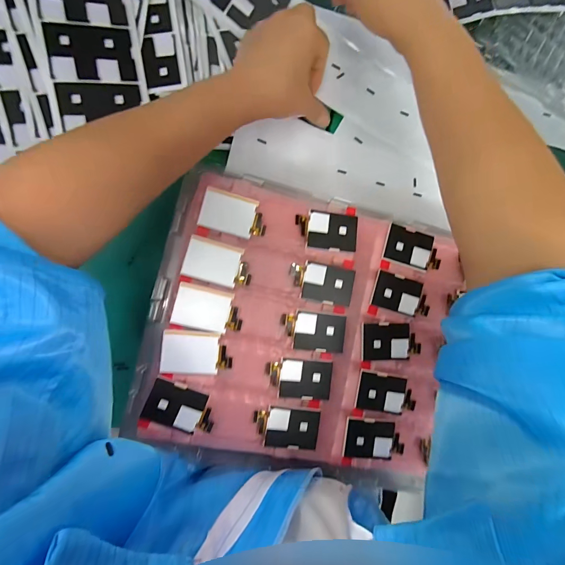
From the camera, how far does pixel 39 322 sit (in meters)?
0.14

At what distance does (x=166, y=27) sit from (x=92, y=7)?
6.2cm

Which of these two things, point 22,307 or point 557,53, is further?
point 557,53

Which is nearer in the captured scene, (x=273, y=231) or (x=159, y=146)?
(x=159, y=146)

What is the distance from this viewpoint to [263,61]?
0.24 m

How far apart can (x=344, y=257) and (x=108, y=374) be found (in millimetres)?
211

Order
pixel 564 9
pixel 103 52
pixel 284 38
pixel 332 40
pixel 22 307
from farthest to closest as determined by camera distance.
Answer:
pixel 564 9 → pixel 332 40 → pixel 103 52 → pixel 284 38 → pixel 22 307

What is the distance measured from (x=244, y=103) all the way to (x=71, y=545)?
0.28 m

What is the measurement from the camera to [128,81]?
285 mm

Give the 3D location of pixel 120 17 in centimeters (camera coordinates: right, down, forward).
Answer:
(-14.8, -24.2, 28.1)

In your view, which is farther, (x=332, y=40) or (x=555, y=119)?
(x=555, y=119)

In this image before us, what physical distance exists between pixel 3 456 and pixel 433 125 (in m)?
0.32

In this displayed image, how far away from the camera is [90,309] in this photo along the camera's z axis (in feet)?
0.56

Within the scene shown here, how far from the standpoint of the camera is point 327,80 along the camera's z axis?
1.137 feet

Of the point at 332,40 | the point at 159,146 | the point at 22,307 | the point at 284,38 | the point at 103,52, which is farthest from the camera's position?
the point at 332,40

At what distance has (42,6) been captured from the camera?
0.859ft

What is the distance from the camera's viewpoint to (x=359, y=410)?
28.9cm

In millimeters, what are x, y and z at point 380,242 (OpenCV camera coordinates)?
(94, -38, 295)

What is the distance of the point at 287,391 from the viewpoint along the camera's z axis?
272mm

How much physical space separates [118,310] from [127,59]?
0.775 ft

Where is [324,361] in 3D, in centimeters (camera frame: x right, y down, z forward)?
(3.8, 7.1, 28.0)

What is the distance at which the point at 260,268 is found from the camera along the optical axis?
0.27 metres

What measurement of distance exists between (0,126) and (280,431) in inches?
14.03
